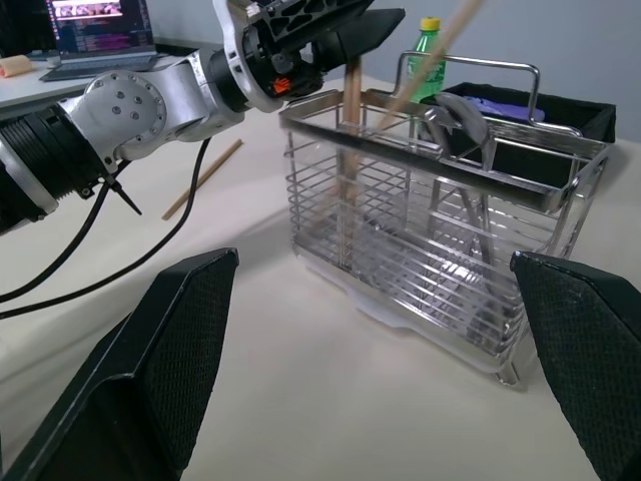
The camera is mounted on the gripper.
- Can you tell how far pixel column 482, row 371 is from the camera? (in cm)
= 26.9
- Can you tell if pixel column 103, row 17 is closer to the camera than pixel column 272, row 290?
= no
- Pick the farther one: pixel column 450, row 391 or pixel column 355, row 300.
= pixel column 355, row 300
- How far into the scene is pixel column 242, row 56, counting from the camera? (in cm)
= 27.4
- distance pixel column 272, row 290 and pixel column 482, row 371
(in cm)
= 18.0
